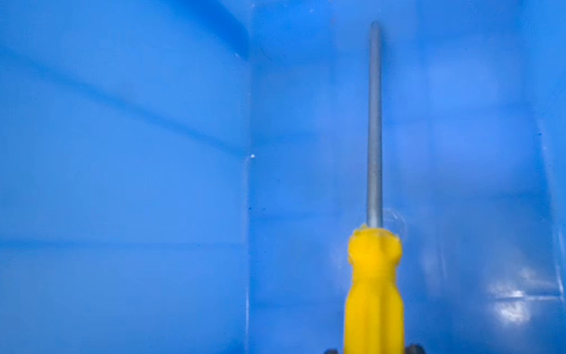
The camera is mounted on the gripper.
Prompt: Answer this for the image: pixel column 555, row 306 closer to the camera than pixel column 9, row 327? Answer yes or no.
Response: no

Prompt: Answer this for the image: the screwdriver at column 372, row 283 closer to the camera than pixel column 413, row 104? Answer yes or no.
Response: yes

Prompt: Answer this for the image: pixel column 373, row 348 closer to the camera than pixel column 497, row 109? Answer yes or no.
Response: yes

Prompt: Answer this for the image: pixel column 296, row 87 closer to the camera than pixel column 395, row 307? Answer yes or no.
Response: no

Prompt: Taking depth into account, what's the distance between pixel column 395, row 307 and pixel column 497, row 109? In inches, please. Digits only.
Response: 3.4

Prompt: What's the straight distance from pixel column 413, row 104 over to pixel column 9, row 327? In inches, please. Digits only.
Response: 5.2

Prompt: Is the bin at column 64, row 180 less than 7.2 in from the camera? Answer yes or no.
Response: yes

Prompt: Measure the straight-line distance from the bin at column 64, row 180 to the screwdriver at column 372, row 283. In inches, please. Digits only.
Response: 3.1

